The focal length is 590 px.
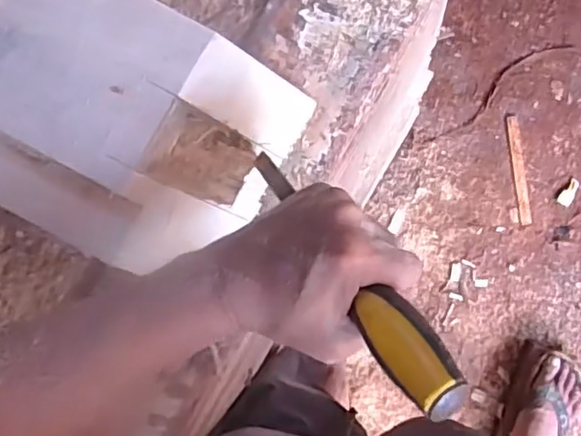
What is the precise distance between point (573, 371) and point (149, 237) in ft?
3.313

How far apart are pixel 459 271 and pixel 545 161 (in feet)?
1.038

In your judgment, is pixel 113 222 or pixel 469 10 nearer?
pixel 113 222

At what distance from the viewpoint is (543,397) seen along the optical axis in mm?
1126

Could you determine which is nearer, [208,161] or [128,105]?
[128,105]

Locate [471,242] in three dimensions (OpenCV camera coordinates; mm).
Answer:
(404, 55, 1257)

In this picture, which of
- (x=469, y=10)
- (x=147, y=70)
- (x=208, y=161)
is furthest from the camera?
(x=469, y=10)

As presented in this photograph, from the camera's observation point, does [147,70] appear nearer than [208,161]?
Yes

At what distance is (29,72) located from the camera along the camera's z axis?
0.433 meters

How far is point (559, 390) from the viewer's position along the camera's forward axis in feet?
3.672

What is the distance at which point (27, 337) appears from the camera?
12.76 inches

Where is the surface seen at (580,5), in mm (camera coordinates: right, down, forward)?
(674, -496, 1237)

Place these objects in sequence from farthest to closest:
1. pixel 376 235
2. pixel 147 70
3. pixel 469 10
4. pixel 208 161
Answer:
pixel 469 10 > pixel 208 161 > pixel 147 70 > pixel 376 235

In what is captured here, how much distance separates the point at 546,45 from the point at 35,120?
3.787ft

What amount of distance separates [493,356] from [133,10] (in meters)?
1.083

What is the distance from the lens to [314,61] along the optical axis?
0.481 metres

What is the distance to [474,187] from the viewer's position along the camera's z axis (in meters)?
1.254

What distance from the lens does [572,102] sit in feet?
4.044

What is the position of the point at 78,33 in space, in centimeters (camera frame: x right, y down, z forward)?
(-13.9, -12.7, 42.8)

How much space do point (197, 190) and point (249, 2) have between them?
0.168 meters

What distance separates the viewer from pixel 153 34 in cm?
41.8

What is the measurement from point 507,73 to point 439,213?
36.1 centimetres

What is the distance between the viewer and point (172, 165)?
0.472 meters
